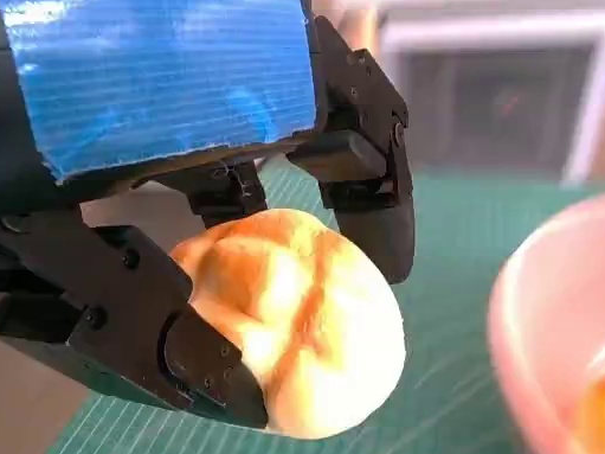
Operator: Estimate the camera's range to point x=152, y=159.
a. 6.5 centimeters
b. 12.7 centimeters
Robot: a
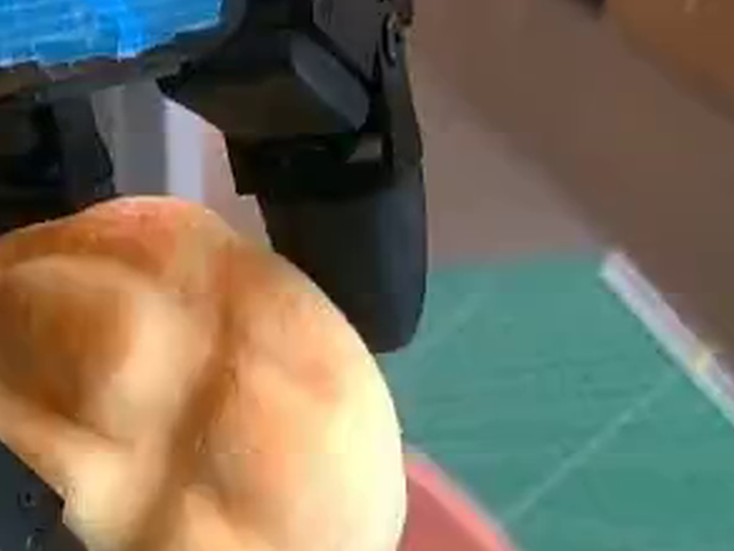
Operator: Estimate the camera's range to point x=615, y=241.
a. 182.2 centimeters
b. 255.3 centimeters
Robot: a
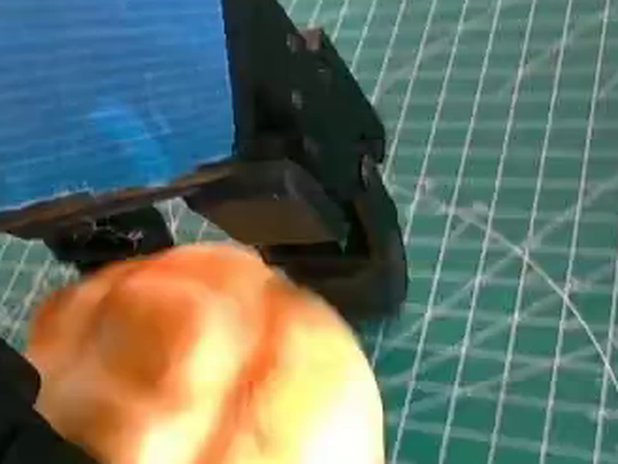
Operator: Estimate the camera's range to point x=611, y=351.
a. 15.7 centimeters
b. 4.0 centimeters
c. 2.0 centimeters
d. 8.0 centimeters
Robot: a
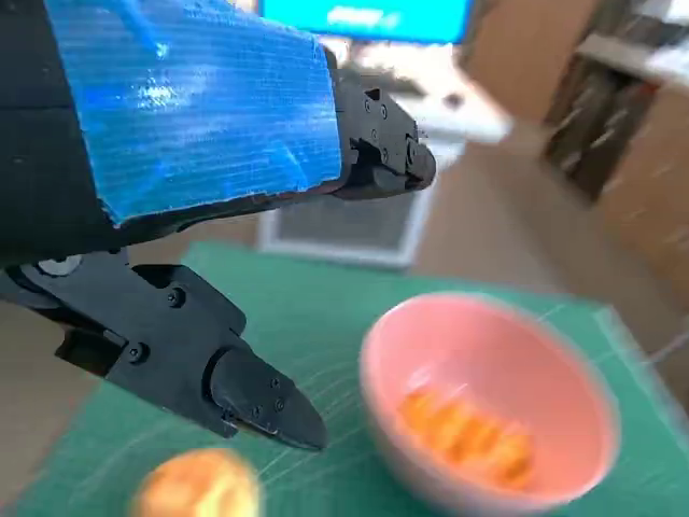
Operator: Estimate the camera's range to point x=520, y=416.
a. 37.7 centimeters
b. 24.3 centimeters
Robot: a
